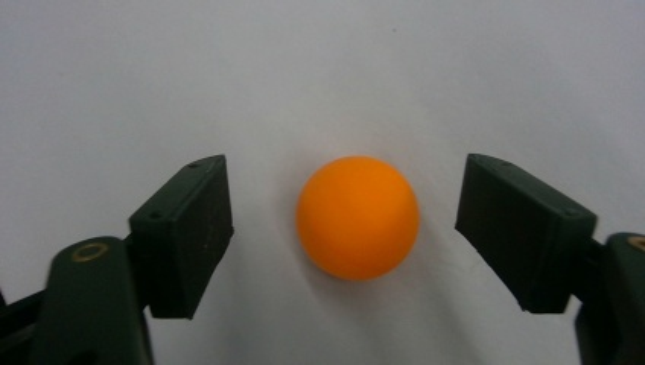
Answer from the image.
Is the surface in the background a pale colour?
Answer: Yes, it's pale grey or white.
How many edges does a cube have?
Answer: Twelve edges
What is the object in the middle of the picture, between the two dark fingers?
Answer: Ball
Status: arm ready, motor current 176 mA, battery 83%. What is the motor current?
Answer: The motor current is 176 mA.
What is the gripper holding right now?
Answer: Nothing
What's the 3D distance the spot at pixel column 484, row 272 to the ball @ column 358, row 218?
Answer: 6.3 cm
